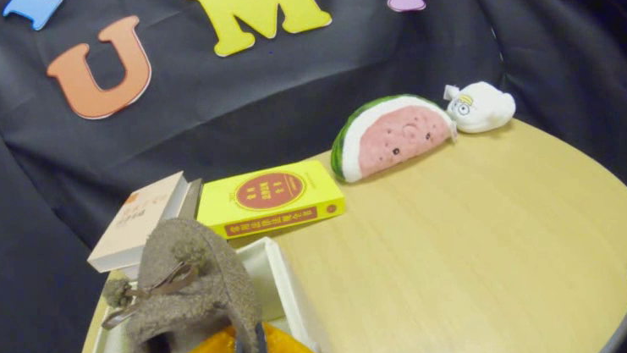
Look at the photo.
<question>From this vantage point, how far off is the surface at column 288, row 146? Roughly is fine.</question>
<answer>About 82 centimetres</answer>
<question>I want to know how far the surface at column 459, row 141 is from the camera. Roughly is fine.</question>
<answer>About 60 centimetres</answer>
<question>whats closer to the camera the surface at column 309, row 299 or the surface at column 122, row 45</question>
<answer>The surface at column 309, row 299</answer>
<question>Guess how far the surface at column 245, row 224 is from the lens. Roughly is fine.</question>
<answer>About 46 centimetres</answer>
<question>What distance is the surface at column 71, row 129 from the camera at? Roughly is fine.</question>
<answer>About 58 centimetres</answer>
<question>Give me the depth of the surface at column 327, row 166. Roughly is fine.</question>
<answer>About 67 centimetres</answer>
